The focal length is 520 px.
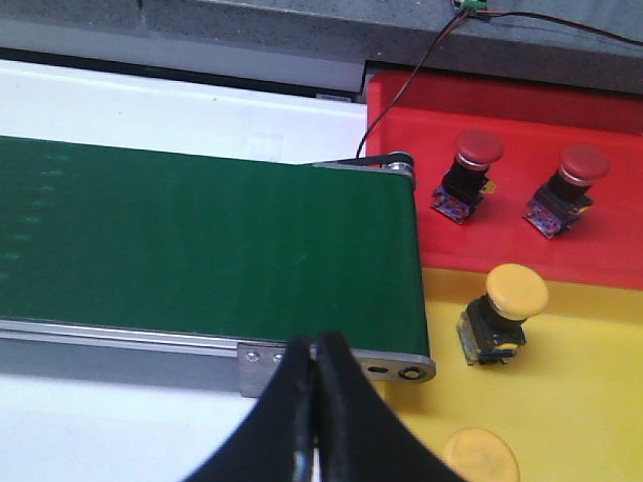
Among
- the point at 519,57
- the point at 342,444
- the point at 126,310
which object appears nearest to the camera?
the point at 342,444

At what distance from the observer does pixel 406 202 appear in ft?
1.22

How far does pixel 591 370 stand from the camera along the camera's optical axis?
37.7 cm

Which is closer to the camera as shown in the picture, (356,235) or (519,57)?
(356,235)

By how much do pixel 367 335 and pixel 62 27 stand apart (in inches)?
17.62

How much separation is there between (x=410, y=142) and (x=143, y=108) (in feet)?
0.90

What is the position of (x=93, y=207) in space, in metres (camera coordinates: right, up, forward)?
(-0.151, 0.022, 0.341)

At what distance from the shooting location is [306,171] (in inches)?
15.02

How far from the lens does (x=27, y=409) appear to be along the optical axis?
32.4 centimetres

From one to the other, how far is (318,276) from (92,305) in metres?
0.13

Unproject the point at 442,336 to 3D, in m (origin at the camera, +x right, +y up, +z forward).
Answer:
(0.089, -0.070, 0.386)

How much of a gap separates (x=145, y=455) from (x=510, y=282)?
246 mm

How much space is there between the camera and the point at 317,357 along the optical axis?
0.332ft

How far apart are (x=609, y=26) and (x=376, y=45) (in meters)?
0.24

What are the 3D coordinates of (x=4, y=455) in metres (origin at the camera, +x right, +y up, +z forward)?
(-0.186, -0.126, 0.306)

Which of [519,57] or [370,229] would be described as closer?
[370,229]

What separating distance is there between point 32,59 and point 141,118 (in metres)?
0.15

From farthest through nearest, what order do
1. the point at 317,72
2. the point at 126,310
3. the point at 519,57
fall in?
1. the point at 317,72
2. the point at 519,57
3. the point at 126,310

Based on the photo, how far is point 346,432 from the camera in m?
0.08

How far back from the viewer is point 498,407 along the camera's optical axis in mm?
354

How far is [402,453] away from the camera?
70 millimetres

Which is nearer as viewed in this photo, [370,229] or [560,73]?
[370,229]

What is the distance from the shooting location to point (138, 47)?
1.748 feet
